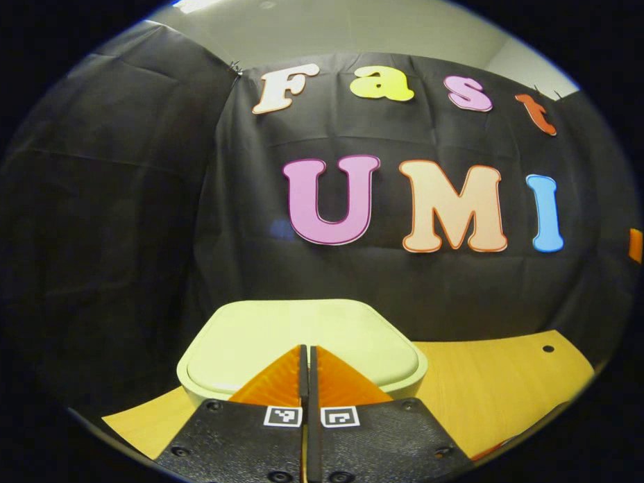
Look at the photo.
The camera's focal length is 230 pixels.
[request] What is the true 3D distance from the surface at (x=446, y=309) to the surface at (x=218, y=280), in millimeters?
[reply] 794 millimeters
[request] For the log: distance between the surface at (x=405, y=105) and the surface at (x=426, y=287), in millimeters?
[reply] 657 millimeters
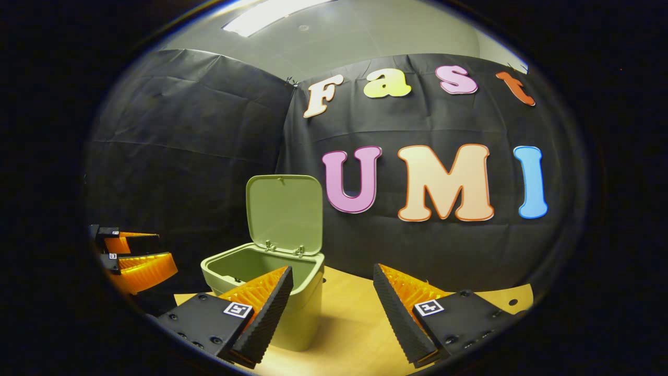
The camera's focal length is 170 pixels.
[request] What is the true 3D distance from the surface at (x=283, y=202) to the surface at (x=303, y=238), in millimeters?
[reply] 104 millimeters
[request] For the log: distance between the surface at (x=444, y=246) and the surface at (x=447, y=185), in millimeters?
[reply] 251 millimeters
